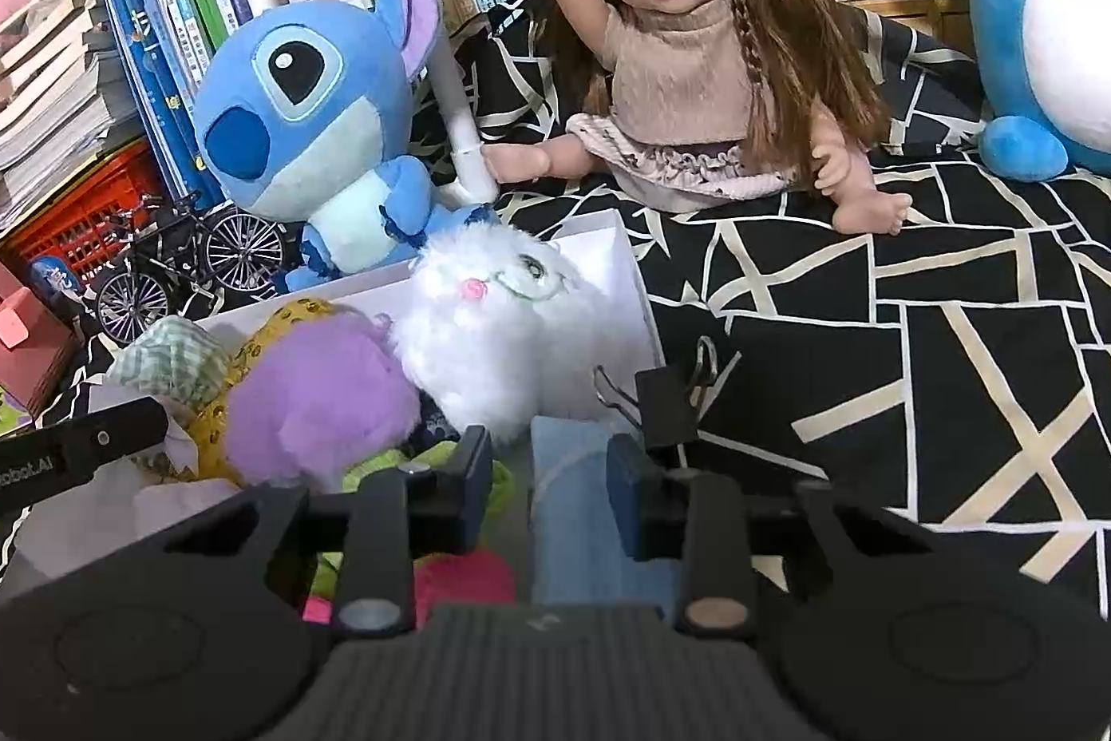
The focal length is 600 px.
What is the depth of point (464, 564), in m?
0.130
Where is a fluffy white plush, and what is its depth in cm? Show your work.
Location: (505, 334)
Opposite edges: (411, 304), (594, 365)
Span in the image = sqrt((594 - 411)^2 + (365 - 304)^2) = 193 px
Actual span: about 6.6 cm
Distance = focal length * actual span / span in the image = 600 * 6.6 / 193 = 20.5 cm
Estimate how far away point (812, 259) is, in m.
0.272
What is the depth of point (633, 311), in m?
0.237
